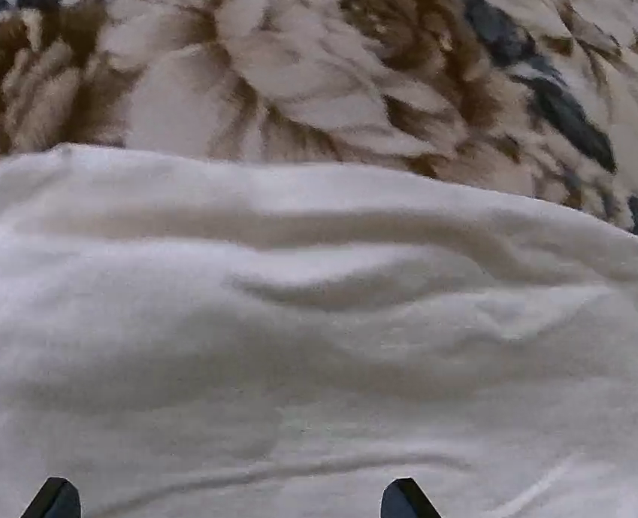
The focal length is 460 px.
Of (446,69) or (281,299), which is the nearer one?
(281,299)

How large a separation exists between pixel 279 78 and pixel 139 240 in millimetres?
90

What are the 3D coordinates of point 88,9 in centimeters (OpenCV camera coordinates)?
(-10.3, -13.1, 18.5)

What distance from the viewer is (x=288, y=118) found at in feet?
0.57

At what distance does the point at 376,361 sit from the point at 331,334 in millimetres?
16

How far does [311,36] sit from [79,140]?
107 millimetres

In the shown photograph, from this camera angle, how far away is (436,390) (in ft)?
0.44

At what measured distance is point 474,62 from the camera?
194mm

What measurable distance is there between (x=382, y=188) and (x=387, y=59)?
2.81 inches

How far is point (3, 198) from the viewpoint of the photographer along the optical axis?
0.14m

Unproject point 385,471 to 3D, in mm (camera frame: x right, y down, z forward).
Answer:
(22, 62, 128)

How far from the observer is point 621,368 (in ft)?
0.48

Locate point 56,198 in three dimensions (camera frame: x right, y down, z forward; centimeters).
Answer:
(-9.0, -2.5, 14.4)

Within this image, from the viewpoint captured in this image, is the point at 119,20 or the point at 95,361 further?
the point at 119,20

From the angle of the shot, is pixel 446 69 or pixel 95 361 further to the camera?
pixel 446 69

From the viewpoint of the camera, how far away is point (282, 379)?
0.428ft

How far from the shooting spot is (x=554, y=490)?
132 millimetres

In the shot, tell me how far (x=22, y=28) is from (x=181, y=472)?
0.22m

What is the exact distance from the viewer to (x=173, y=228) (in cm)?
14.1

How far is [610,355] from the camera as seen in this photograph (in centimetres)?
14.5

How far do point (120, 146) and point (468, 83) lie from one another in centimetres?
14.9
